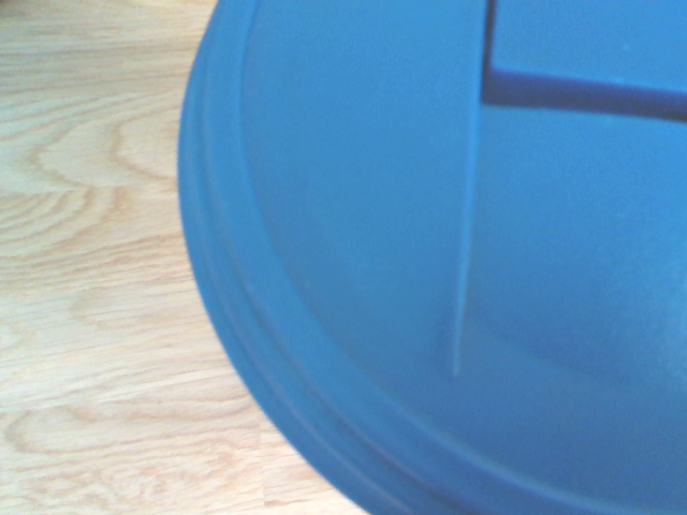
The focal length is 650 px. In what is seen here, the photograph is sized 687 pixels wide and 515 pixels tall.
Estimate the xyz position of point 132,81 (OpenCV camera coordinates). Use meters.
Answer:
(-0.106, -0.090, 0.329)

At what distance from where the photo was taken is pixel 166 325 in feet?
0.958

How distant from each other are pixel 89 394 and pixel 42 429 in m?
0.023

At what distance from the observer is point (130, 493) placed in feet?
0.887

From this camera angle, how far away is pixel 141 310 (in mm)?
293

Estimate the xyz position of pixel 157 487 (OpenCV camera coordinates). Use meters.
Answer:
(-0.077, 0.095, 0.272)

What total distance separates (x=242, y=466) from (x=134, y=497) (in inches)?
1.76

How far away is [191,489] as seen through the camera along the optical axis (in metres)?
0.272

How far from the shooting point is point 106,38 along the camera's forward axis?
1.104 feet

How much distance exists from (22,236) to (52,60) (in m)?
0.095

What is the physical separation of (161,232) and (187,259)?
0.018 metres

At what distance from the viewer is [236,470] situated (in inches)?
10.84

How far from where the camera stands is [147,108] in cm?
32.5

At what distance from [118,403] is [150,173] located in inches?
4.29

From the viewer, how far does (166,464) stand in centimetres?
27.4

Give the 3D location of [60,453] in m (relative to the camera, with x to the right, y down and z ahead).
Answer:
(-0.118, 0.081, 0.273)

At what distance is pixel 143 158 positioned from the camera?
0.316 metres

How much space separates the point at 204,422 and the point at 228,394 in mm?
15
